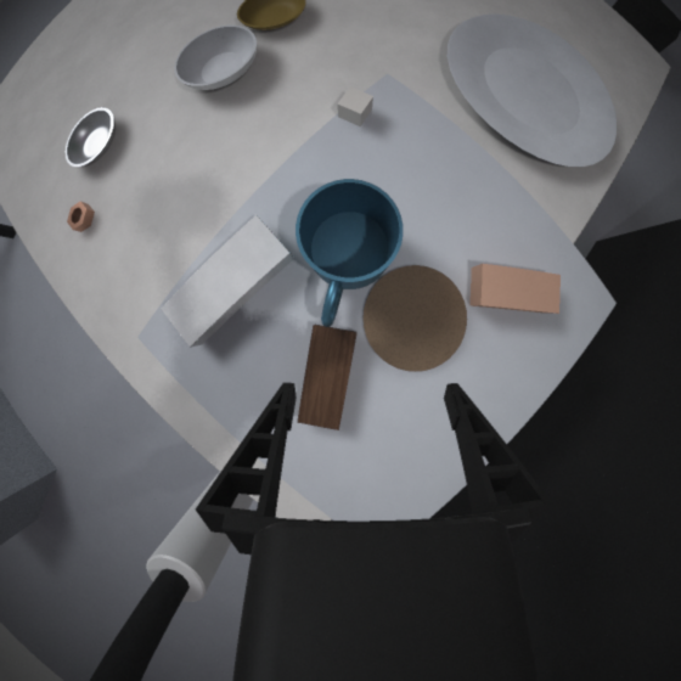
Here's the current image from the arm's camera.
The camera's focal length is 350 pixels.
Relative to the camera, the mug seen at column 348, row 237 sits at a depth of 32 cm.
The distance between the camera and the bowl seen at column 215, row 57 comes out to 31 cm.
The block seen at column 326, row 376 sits 32 cm from the camera.
